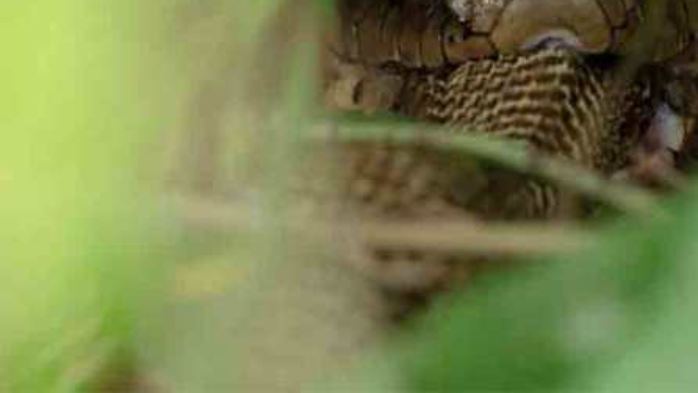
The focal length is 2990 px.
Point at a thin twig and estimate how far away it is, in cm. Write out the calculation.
Location: (390, 229)
Edges: (171, 204), (587, 245)
Span in the image = √((587 − 171)² + (245 − 204)²) = 418 px
Actual span ≈ 5.0 cm
Depth = focal length × actual span / span in the image = 2990 × 5.0 / 418 = 35.8 cm
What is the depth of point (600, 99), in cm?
48.8
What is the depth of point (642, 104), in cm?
50.3
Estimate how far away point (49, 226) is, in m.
0.315
